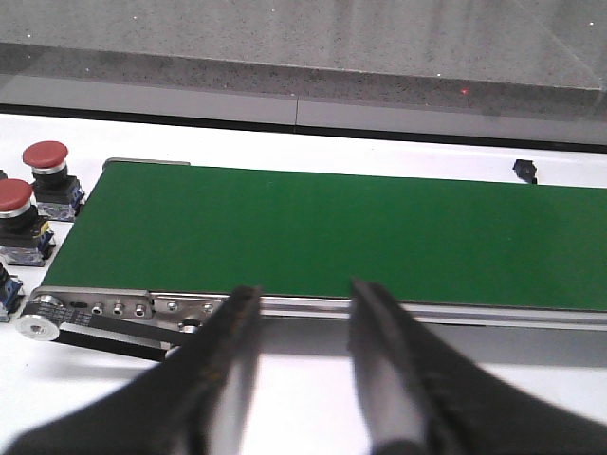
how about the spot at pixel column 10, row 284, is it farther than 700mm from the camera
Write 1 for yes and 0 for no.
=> 0
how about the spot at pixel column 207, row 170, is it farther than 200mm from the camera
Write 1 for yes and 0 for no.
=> 1
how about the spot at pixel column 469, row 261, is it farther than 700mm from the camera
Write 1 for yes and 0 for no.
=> 0
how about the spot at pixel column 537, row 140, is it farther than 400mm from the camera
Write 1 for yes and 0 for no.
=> 1
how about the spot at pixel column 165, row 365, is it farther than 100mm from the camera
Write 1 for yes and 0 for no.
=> 0
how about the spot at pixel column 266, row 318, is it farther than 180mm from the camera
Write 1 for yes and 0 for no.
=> 1
